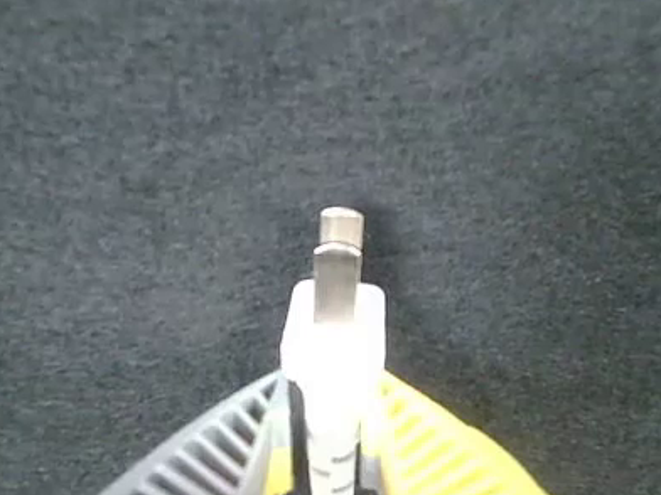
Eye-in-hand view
What depth does the camera see the white plug near (331, 361) at? 11.4 cm.
Estimate the distance between the camera and the spot at (351, 255). 11.0 cm.
Tell me how far into the scene the spot at (476, 167) sits, measured from the camera. 12.1 cm.
